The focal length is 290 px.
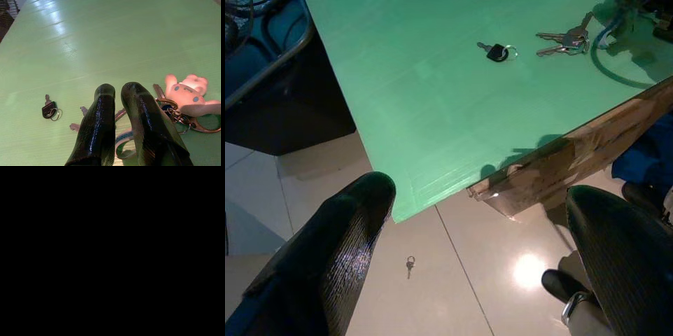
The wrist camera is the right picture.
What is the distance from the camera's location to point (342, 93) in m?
0.360

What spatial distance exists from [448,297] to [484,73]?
0.662 meters

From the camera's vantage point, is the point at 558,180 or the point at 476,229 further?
the point at 476,229

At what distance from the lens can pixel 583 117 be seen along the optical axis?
28.5 centimetres

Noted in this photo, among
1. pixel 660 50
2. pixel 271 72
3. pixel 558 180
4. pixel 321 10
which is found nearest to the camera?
pixel 660 50

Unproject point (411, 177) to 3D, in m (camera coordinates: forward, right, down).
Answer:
(0.315, -0.046, 0.006)

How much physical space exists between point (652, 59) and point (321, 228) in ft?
1.099

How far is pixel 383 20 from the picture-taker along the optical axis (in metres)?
0.368

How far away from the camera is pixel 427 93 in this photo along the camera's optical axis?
33.0cm

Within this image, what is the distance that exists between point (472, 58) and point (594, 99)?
140mm

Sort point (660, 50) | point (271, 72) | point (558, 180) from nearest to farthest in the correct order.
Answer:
point (660, 50) → point (558, 180) → point (271, 72)

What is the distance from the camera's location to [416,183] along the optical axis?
312 millimetres

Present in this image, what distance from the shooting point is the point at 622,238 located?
7.0 cm

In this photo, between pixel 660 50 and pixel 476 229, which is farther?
pixel 476 229

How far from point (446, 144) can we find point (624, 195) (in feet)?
2.031

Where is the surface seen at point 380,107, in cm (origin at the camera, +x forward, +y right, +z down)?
(34.2, -8.7, -7.7)

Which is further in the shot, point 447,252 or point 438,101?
point 447,252

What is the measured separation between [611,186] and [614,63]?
21.46 inches

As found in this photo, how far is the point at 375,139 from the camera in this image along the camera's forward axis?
1.098ft

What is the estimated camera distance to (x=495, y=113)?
1.005 feet

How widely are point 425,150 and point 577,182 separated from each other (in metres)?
0.557

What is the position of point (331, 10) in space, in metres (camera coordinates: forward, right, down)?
(0.395, -0.173, -0.229)

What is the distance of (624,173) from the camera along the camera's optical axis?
0.712m
